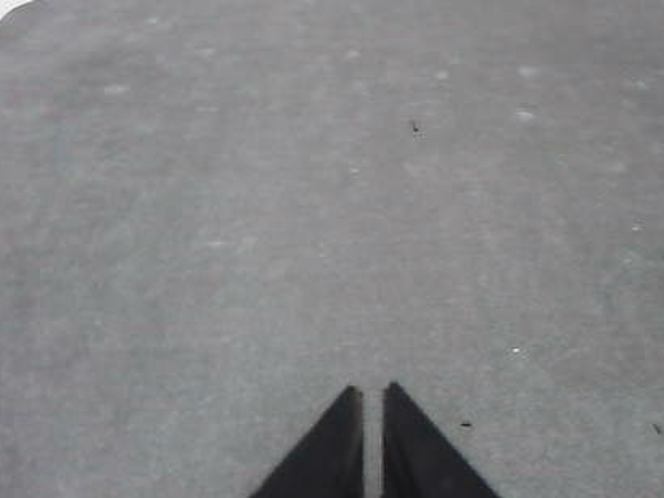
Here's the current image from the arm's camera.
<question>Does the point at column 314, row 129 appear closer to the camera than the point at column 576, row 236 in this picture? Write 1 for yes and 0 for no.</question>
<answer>0</answer>
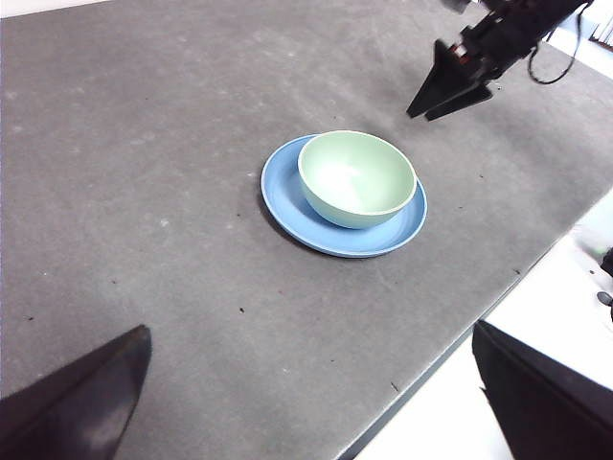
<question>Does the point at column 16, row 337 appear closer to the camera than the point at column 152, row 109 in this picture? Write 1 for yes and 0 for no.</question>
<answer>1</answer>
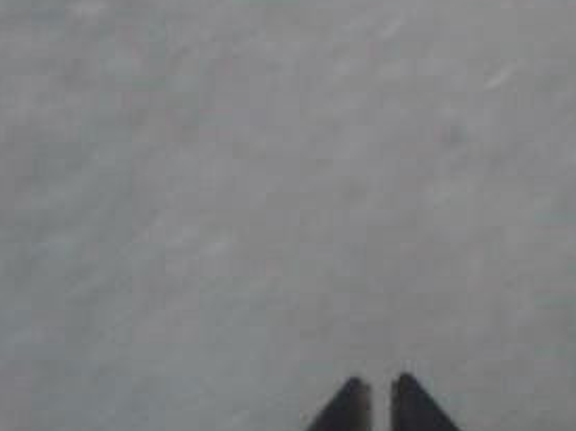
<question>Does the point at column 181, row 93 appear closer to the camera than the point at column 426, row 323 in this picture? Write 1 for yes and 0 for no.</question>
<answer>0</answer>
